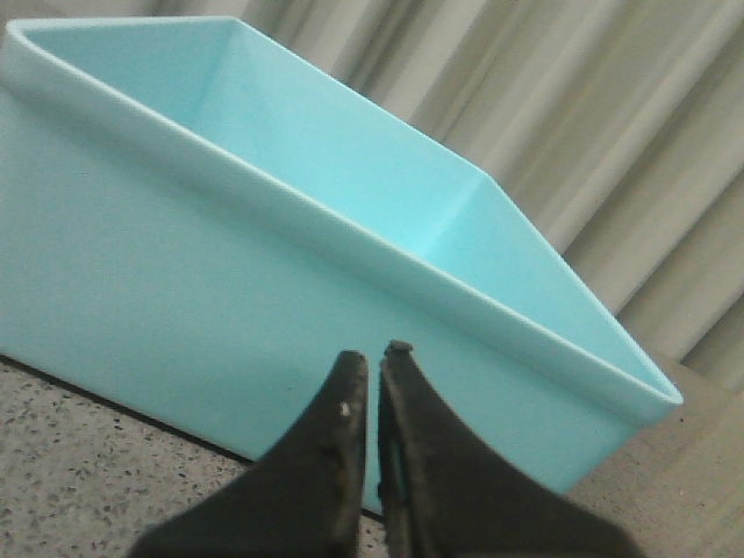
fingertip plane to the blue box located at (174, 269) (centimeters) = 6.3
